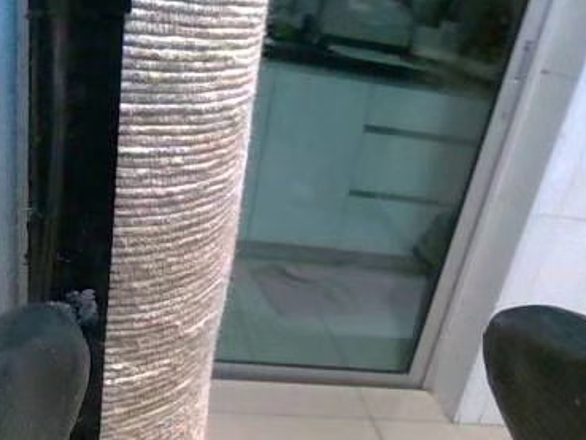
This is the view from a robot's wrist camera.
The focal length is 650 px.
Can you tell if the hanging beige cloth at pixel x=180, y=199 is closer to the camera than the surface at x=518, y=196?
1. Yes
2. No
1
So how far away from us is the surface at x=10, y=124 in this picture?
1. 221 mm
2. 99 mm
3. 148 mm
2
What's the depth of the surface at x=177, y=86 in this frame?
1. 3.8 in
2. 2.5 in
1
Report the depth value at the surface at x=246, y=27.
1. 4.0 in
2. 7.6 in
1
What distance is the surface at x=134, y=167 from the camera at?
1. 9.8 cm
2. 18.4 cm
1
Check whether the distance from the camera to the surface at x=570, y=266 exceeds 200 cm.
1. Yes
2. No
2
